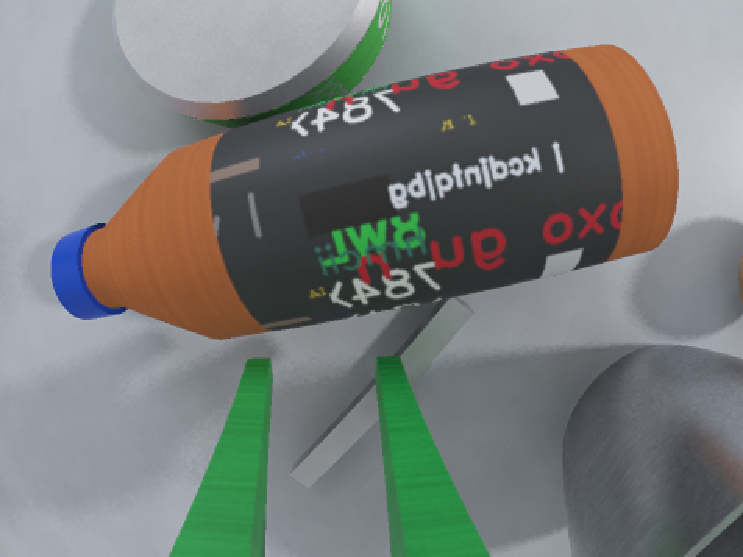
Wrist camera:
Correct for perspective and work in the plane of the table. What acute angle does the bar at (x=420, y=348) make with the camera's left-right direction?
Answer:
53 degrees.
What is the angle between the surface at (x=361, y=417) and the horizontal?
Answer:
1 degree.
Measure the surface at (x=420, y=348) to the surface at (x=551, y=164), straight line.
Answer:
7.5 centimeters.
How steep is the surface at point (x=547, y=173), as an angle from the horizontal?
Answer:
4 degrees.
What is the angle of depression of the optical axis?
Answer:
77 degrees.
